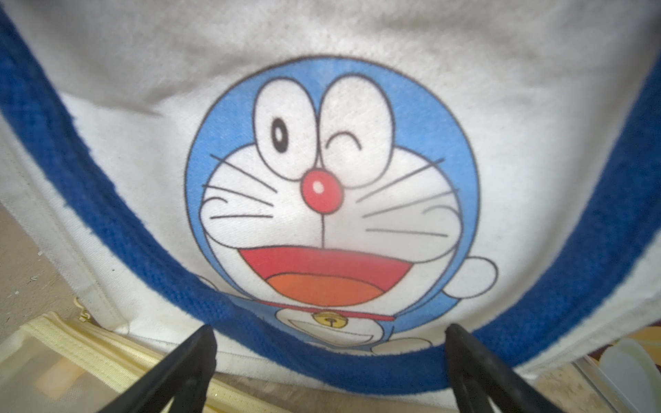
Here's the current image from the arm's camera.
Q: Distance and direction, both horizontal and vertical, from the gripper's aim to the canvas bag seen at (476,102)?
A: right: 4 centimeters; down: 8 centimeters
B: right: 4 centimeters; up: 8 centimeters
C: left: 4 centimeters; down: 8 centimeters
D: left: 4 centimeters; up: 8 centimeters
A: B
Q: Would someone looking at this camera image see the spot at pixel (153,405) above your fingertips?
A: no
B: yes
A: A
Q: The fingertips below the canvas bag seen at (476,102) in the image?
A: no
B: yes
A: B
